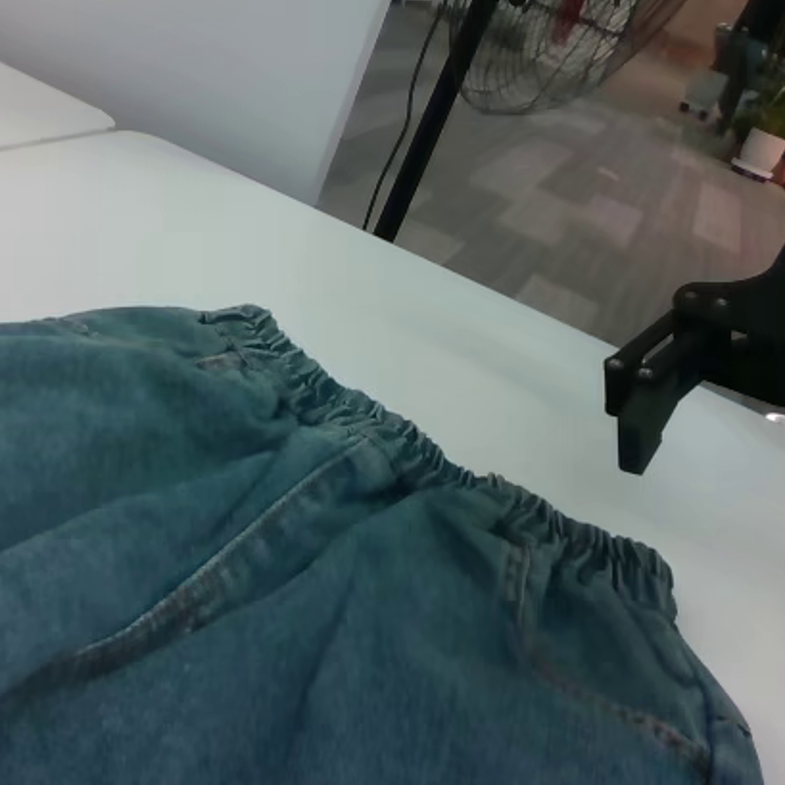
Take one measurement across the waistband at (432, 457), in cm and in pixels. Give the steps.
Actual span: about 22.3 cm
Edges: (202, 315), (674, 606)
Apparent span = sqrt((674 - 202)^2 + (606 - 315)^2) = 554 px
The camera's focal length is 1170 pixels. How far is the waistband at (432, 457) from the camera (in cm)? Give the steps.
Distance = focal length * actual span / apparent span = 1170 * 22.3 / 554 = 47.1 cm
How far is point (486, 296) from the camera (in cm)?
78.2
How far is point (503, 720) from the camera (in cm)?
34.6
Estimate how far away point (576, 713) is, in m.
0.362
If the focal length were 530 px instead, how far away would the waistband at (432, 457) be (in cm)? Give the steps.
Distance = focal length * actual span / apparent span = 530 * 22.3 / 554 = 21.3 cm
